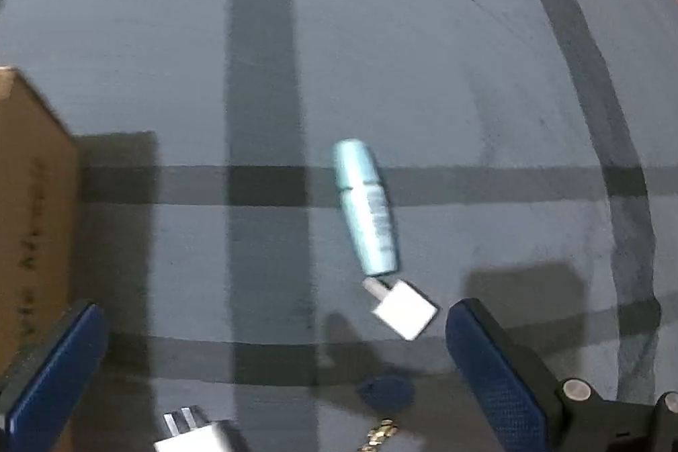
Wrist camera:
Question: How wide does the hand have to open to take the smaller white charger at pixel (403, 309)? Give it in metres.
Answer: Just about 0.027 metres.

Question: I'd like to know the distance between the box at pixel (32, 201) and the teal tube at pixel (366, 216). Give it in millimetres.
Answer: Around 200 millimetres.

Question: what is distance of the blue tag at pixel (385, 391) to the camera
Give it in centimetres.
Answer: The blue tag at pixel (385, 391) sits about 23.3 centimetres away.

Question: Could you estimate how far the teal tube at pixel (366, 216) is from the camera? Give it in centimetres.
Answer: Estimated at 25.0 centimetres.

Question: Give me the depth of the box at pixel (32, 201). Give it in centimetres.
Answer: That's 20.9 centimetres.

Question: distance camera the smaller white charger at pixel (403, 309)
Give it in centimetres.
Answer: Depth: 23.1 centimetres.

